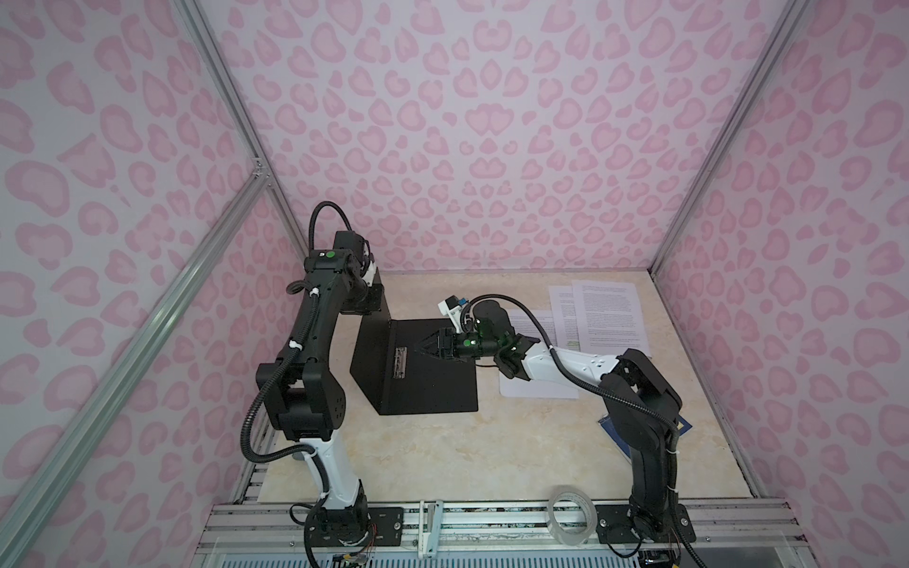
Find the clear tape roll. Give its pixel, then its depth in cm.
(566, 538), 71.6 cm
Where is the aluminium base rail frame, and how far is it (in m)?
(762, 534), 0.742 m
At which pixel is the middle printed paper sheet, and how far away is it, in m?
(566, 329), 1.079 m
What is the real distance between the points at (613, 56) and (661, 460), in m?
0.829
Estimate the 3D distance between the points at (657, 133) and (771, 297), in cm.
48.3
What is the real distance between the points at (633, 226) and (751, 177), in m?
0.321
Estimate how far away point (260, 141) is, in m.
0.898
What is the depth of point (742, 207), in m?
0.888
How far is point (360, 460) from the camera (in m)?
0.840
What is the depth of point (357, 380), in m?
0.755
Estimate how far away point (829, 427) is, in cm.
69.0
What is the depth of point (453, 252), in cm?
120.0
